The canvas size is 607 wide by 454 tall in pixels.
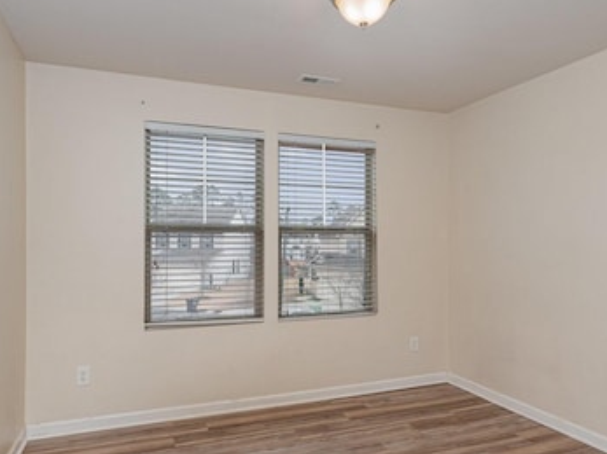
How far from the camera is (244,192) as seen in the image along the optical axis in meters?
3.59

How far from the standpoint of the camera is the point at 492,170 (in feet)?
12.3

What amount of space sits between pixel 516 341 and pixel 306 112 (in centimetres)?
239

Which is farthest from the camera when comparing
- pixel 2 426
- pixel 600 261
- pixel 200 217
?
pixel 200 217

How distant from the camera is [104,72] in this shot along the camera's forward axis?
3.24 meters

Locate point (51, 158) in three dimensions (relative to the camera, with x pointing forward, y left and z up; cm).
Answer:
(309, 164, 44)

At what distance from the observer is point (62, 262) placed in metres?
3.08

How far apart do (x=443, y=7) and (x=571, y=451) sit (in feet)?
8.71

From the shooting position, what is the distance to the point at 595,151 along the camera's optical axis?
115 inches

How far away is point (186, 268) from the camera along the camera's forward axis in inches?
135

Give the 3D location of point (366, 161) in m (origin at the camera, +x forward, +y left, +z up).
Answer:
(4.02, -0.54, 0.55)

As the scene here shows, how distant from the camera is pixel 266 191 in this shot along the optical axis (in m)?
3.61

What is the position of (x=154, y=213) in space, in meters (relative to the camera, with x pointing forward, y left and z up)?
(3.35, 1.06, 0.08)

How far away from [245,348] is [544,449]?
210cm

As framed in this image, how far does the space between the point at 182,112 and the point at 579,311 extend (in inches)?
119

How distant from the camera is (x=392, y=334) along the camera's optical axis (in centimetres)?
396

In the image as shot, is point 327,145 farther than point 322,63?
Yes

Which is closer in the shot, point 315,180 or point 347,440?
point 347,440

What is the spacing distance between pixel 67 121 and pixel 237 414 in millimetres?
2348

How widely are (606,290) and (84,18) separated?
3331 millimetres

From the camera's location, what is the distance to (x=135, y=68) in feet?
10.4

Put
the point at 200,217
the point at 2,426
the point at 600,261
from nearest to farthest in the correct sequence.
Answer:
the point at 2,426
the point at 600,261
the point at 200,217

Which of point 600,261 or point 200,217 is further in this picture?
point 200,217
